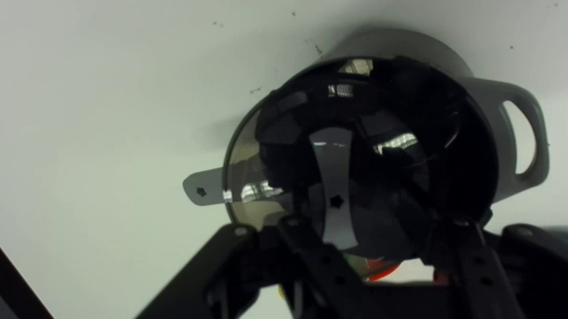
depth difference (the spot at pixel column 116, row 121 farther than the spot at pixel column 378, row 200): 16.2 cm
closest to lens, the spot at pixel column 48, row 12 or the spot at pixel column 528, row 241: the spot at pixel column 528, row 241
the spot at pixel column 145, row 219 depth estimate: 37.4 cm
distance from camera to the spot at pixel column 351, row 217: 16.8 cm
